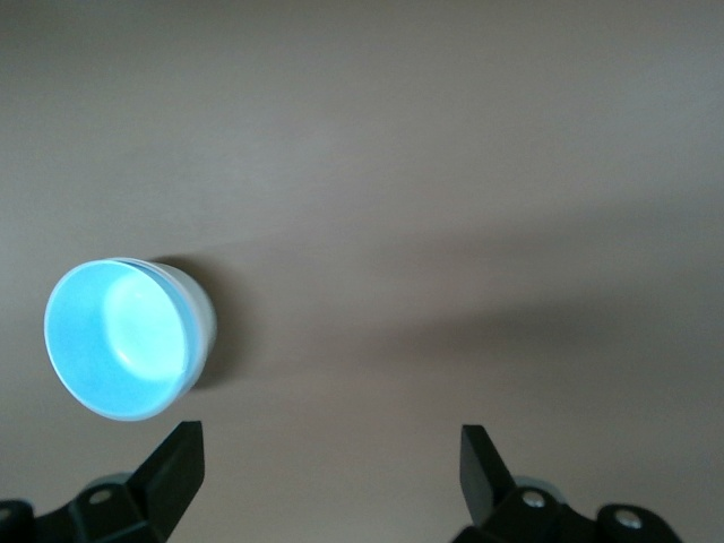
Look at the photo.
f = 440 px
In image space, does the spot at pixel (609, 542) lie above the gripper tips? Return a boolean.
false
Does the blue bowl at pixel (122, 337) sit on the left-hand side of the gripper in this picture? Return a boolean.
true
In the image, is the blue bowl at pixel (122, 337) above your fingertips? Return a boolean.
true
